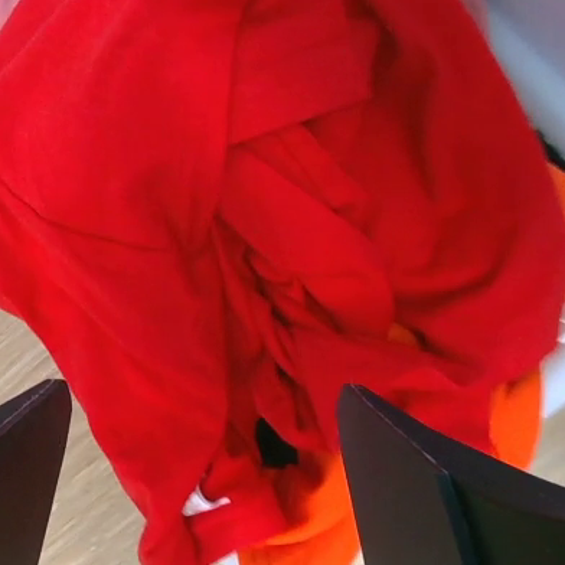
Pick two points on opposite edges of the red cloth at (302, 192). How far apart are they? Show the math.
True span: about 22.4 cm
Endpoints: (32, 328), (509, 89)
Span in pixels = sqrt((509 - 32)^2 + (328 - 89)^2) = 534 px
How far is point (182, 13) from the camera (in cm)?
18.6
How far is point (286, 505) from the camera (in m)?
0.263
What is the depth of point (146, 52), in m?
0.189
